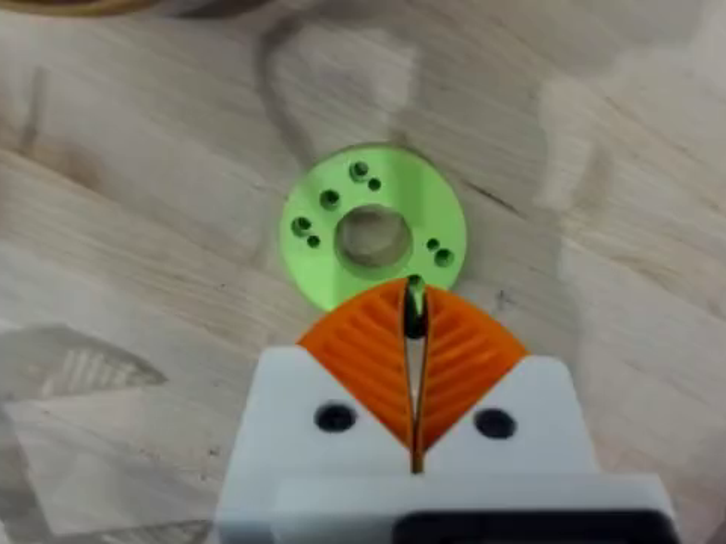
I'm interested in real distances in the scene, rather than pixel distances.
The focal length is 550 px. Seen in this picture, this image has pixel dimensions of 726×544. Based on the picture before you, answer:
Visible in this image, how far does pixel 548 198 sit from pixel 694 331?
0.116 metres

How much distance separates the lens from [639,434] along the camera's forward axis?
320 mm

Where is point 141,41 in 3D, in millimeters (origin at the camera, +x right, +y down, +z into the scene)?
(-100, -104, 255)

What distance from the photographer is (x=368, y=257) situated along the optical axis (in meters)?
0.283

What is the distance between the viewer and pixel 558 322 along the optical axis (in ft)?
0.971

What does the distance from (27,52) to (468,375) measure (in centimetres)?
24.7

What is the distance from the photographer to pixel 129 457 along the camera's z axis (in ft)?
1.117

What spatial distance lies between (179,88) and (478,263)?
0.168 meters

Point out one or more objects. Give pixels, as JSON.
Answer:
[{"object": "thin dark screw", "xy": [415, 309]}]

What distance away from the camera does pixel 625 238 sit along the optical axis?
0.277 m

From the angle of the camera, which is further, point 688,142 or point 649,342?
point 649,342

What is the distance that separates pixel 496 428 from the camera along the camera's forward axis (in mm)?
131

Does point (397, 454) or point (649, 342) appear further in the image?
point (649, 342)

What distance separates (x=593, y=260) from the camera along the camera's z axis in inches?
11.10

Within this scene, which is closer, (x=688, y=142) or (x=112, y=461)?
(x=688, y=142)

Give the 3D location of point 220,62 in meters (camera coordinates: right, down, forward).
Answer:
(-0.065, -0.096, 0.256)

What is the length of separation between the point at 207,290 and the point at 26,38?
0.462 ft

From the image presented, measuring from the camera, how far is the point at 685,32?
0.241m
